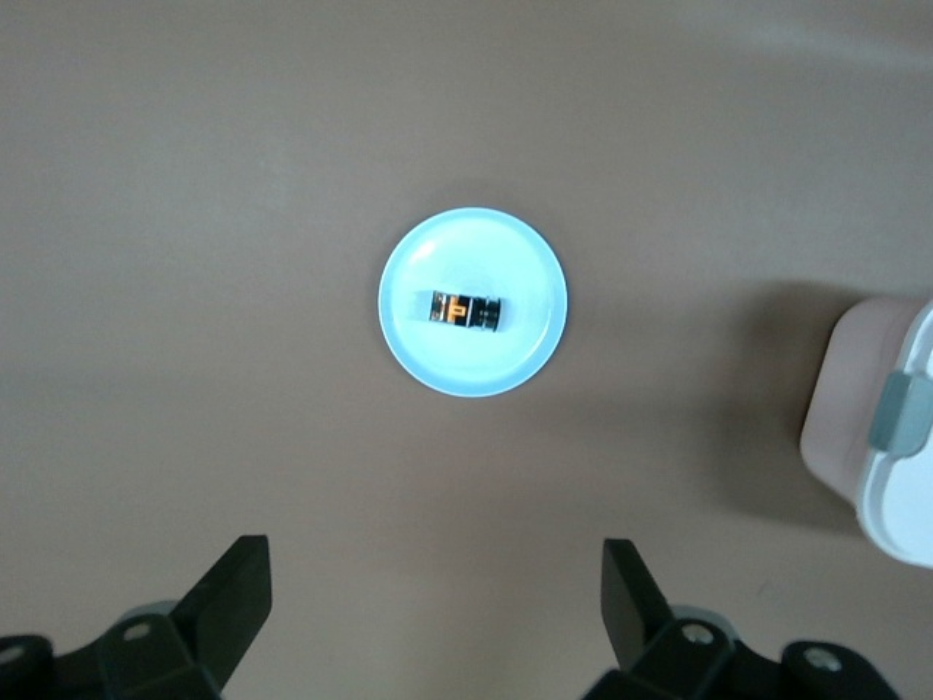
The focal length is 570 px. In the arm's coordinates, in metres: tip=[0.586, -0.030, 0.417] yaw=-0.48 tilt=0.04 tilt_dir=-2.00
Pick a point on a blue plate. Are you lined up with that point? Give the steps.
Blue plate: at (484, 254)
Spot straight below the gripper: (460, 362)
Error right in the image ≈ 0.026 m
Error up in the image ≈ 0.110 m
Image right, in the arm's axes = (cos(yaw), sin(yaw)) = (cos(-0.48), sin(-0.48)) = (0.887, -0.462)
Image up, in the arm's axes = (-sin(yaw), cos(yaw)) = (0.462, 0.887)
Move = error right · image right + error up · image up = 0.026 · (0.887, -0.462) + 0.110 · (0.462, 0.887) = (0.074, 0.086) m
Target = tip + move = (0.586, -0.030) + (0.074, 0.086) = (0.660, 0.056) m
Length of the move = √(0.074² + 0.086²) = 0.113 m
Lined up (within 0.02 m)? 0.113 ≥ 0.02, so no
